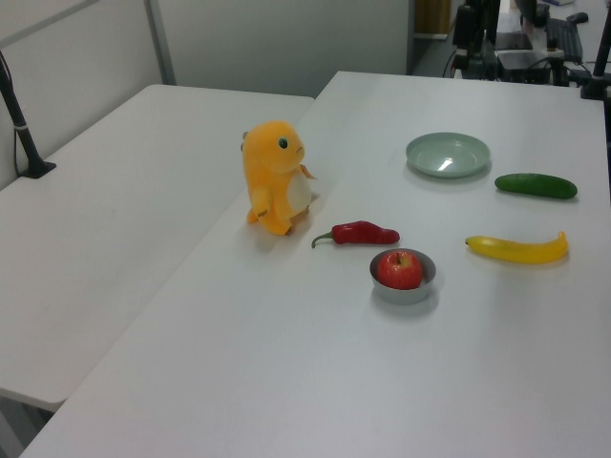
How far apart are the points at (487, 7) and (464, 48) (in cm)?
8.2
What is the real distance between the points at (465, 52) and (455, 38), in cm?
3.5
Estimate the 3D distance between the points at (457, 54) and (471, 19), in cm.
6.5
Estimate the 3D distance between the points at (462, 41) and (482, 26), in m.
0.113
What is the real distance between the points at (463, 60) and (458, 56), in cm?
1.0
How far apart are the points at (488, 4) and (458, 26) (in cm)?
8.4
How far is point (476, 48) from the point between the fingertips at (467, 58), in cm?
4.4
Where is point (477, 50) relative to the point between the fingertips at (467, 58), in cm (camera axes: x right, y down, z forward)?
2.6, -2.3, 2.7
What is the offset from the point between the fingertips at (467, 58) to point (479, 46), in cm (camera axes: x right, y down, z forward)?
2.8, -2.8, 2.2
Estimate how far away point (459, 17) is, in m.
0.897
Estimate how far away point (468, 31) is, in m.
0.900
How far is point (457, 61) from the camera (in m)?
0.948
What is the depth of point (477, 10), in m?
0.913
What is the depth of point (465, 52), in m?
0.934
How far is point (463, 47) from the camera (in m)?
0.927
